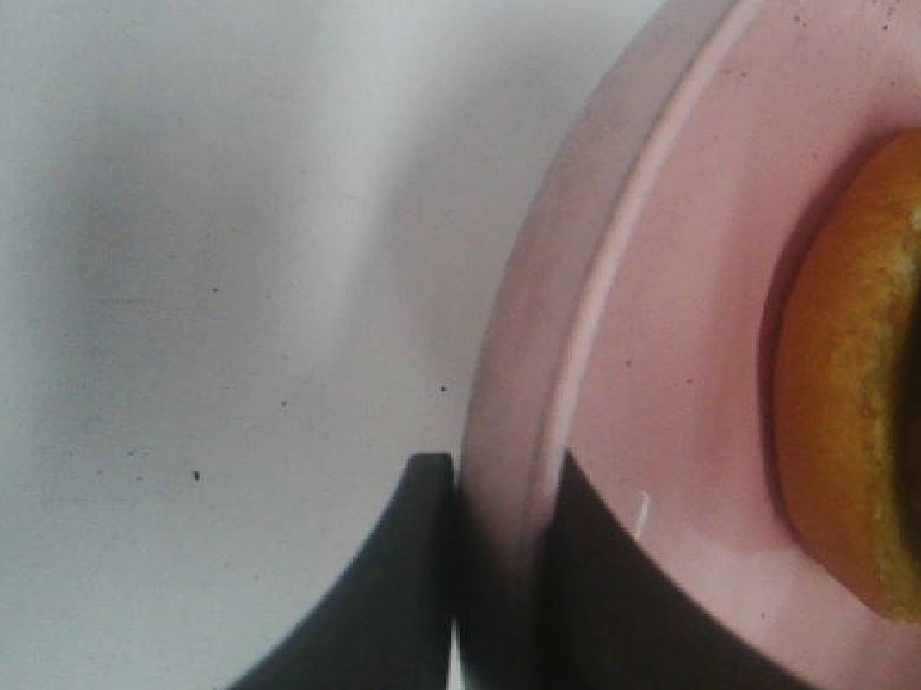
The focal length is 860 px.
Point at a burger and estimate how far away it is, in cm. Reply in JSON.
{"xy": [896, 396], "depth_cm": 14.6}
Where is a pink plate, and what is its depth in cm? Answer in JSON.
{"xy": [851, 26], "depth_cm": 15.0}
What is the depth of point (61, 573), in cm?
16.6
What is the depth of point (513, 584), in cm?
9.4
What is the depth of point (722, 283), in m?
0.15
